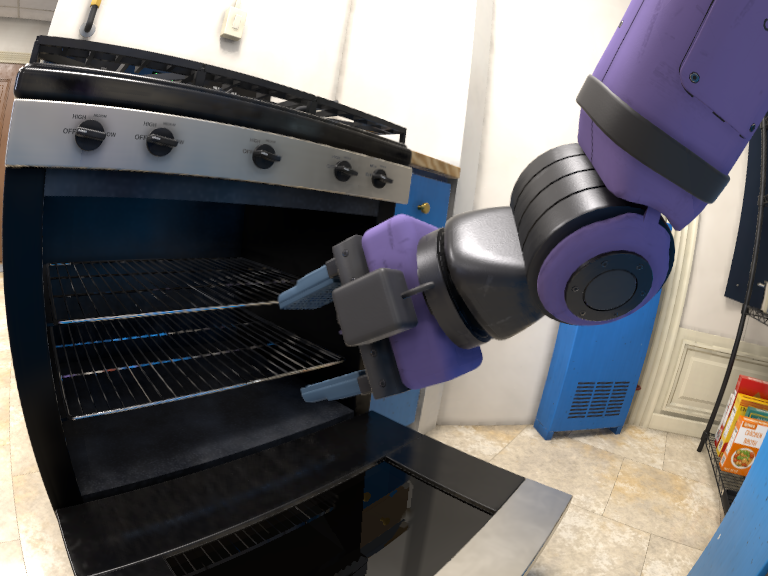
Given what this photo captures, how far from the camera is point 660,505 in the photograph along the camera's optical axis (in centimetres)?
93.7

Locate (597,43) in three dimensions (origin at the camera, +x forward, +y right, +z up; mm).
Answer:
(1215, 846, 969)

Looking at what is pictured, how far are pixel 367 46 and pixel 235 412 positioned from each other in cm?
137.6

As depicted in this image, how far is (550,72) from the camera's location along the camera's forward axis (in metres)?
1.224

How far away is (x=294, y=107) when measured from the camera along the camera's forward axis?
0.701 metres

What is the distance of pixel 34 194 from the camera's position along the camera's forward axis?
0.360 meters

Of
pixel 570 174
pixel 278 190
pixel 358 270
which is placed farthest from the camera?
pixel 278 190

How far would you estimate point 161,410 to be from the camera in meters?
0.780

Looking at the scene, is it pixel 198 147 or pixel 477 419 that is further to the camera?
pixel 477 419

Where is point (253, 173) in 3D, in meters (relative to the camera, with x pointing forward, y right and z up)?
(0.574, -0.201, 0.176)

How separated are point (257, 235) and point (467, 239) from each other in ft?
3.579

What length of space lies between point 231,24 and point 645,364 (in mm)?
2091

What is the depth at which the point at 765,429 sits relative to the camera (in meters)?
0.850

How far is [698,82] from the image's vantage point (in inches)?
3.78

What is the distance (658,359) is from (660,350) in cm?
4.1

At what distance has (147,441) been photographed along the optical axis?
657mm

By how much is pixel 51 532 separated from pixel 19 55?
444.3 cm

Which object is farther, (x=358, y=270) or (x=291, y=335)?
(x=291, y=335)

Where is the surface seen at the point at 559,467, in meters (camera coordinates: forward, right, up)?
(1.190, 0.606, -0.620)

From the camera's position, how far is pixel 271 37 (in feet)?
3.967

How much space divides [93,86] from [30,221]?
18.9 centimetres

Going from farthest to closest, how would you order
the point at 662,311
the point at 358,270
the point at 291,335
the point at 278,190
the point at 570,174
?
the point at 662,311 > the point at 291,335 > the point at 278,190 > the point at 358,270 > the point at 570,174
